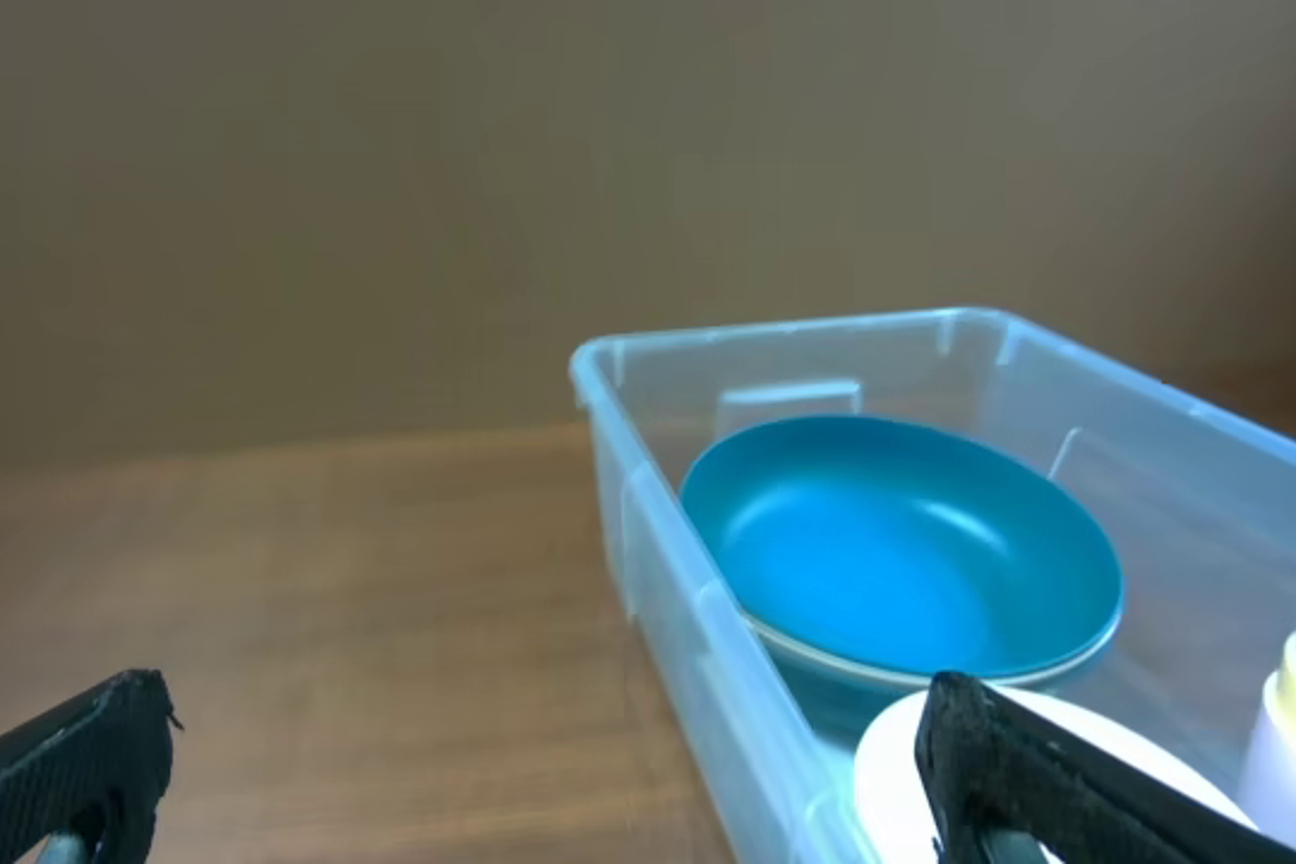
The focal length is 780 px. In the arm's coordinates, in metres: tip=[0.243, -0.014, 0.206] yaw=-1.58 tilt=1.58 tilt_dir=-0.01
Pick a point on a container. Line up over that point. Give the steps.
Container: pixel (1196, 483)
Spot straight below the gripper: below the image
Offset right in the image: about 0.296 m
Offset up in the image: about 0.243 m
Image right, in the arm's axes = (cos(yaw), sin(yaw)) = (cos(-1.58), sin(-1.58)) = (-0.009, -1.000)
Image up, in the arm's axes = (-sin(yaw), cos(yaw)) = (1.000, -0.009)
Move = offset right * image right + offset up * image up = 0.296 * (-0.009, -1.000) + 0.243 * (1.000, -0.009) = (0.240, -0.298) m
Goal = tip + move = (0.243, -0.014) + (0.240, -0.298) = (0.483, -0.312) m
Distance to move = sqrt(0.240^2 + (-0.298)^2) = 0.383 m
Lined up to begin with (within 0.02 m)? 0.383 >= 0.02, so no
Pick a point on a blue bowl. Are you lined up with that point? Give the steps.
Blue bowl: pixel (913, 560)
Spot straight below the gripper: below the image
Offset right in the image: about 0.195 m
Offset up in the image: about 0.289 m
Image right, in the arm's axes = (cos(yaw), sin(yaw)) = (cos(-1.58), sin(-1.58)) = (-0.009, -1.000)
Image up, in the arm's axes = (-sin(yaw), cos(yaw)) = (1.000, -0.009)
Move = offset right * image right + offset up * image up = 0.195 * (-0.009, -1.000) + 0.289 * (1.000, -0.009) = (0.287, -0.198) m
Goal = tip + move = (0.243, -0.014) + (0.287, -0.198) = (0.530, -0.212) m
Distance to move = sqrt(0.287^2 + (-0.198)^2) = 0.349 m
Lined up (within 0.02 m)? 0.349 >= 0.02, so no
